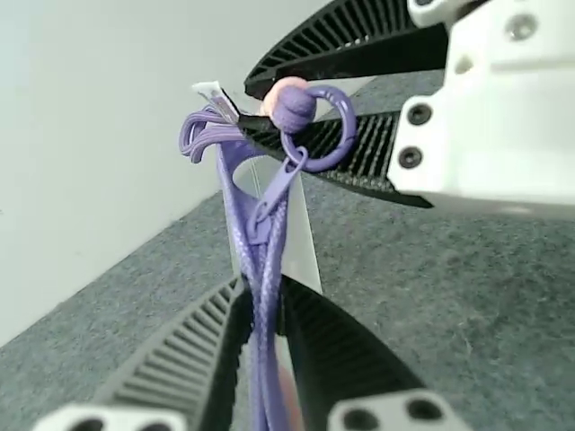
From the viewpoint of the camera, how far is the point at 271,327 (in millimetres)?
122

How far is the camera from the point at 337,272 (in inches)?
12.54

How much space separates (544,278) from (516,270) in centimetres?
1.8

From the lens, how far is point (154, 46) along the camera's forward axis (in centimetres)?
44.5

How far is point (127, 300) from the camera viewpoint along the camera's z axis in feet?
1.245

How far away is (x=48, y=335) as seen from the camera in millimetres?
374

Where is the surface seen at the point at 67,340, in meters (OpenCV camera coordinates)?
(-0.188, 0.114, 0.364)

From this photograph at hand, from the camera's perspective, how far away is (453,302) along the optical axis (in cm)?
28.4

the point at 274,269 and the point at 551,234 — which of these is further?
the point at 551,234

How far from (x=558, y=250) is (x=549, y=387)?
0.335ft

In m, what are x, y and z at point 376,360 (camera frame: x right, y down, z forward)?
(0.022, 0.033, 0.092)

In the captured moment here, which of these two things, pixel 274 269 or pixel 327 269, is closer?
pixel 274 269

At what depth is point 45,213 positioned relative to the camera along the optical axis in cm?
44.6

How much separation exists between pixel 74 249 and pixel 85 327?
115mm

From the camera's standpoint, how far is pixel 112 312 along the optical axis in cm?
37.3

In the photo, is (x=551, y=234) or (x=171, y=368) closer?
(x=171, y=368)

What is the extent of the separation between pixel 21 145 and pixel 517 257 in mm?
459
